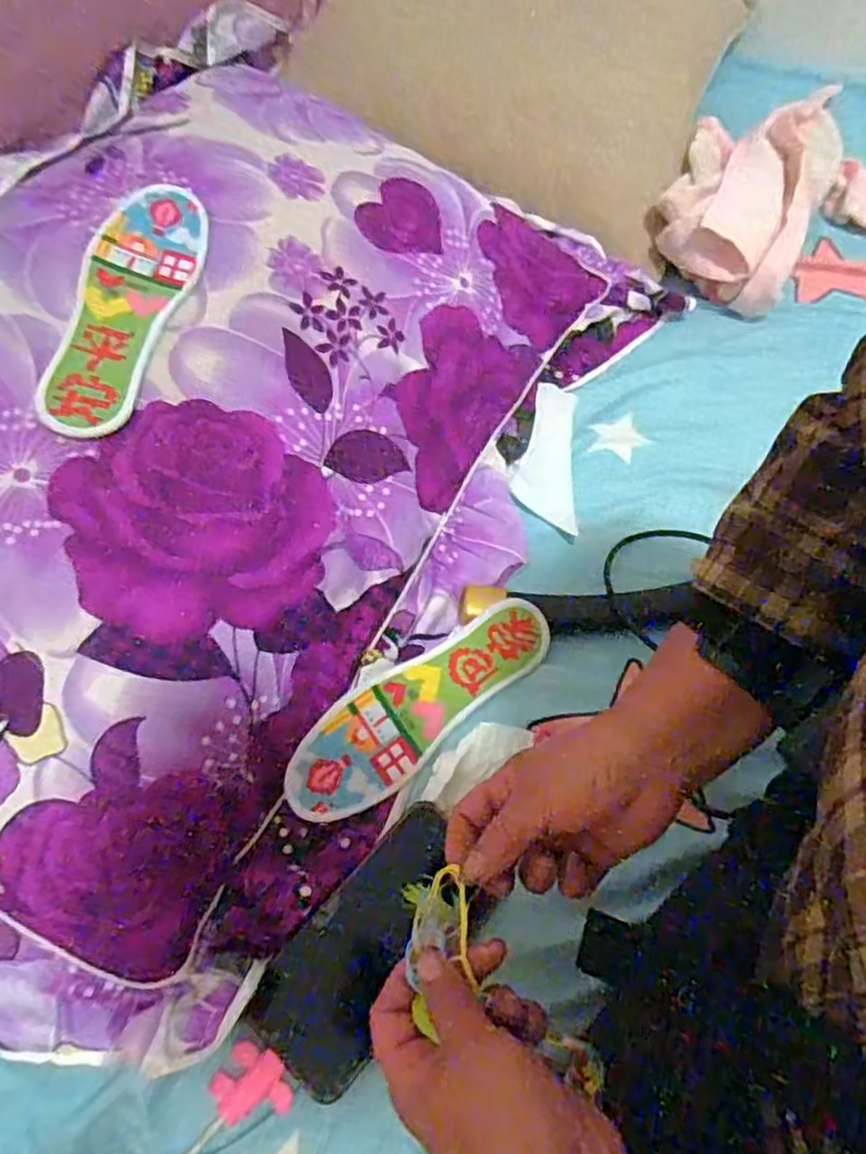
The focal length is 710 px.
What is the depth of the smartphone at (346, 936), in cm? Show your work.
Edges: (430, 804), (301, 1085)
Real size across the line of sight ≈ 18.4 cm
Size in the image = √((430 - 301)² + (1085 - 804)²) = 309 px
Distance = focal length · real size / size in the image = 710 · 18.4 / 309 = 42.3 cm
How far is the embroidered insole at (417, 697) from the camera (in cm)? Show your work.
Edges: (294, 814), (528, 601)
Real size across the line of sight ≈ 21.9 cm
Size in the image = √((528 - 294)² + (814 - 601)²) = 316 px
Distance = focal length · real size / size in the image = 710 · 21.9 / 316 = 49.2 cm
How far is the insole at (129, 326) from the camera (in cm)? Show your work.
Edges: (180, 186), (59, 433)
Real size across the line of sight ≈ 18.3 cm
Size in the image = √((180 - 59)² + (433 - 186)²) = 275 px
Distance = focal length · real size / size in the image = 710 · 18.3 / 275 = 47.2 cm
